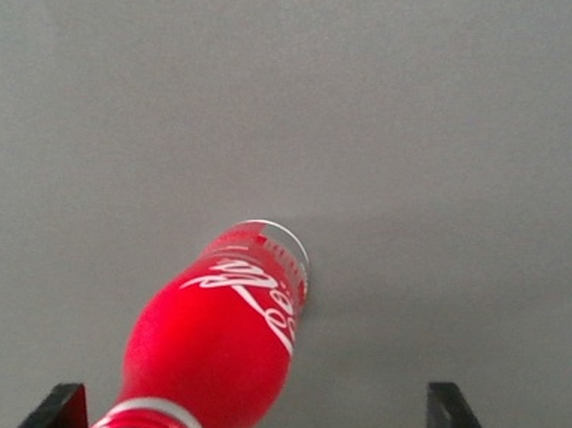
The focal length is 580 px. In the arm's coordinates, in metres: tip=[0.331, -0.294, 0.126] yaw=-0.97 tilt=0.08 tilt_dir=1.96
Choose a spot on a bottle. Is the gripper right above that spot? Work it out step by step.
Bottle: pixel (208, 352)
Going straight down, the gripper lands at: (250, 393)
Error right in the image ~ -0.010 m
Error up in the image ~ 0.013 m
Image right, in the arm's axes = (cos(yaw), sin(yaw)) = (cos(-0.97), sin(-0.97)) = (0.565, -0.825)
Image up, in the arm's axes = (-sin(yaw), cos(yaw)) = (0.825, 0.565)
Move = error right * image right + error up * image up = -0.010 * (0.565, -0.825) + 0.013 * (0.825, 0.565) = (0.005, 0.016) m
Target = tip + move = (0.331, -0.294) + (0.005, 0.016) = (0.336, -0.278) m
Length of the move = sqrt(0.005**2 + 0.016**2) = 0.017 m
Lined up (within 0.02 m)? 0.017 < 0.02, so yes
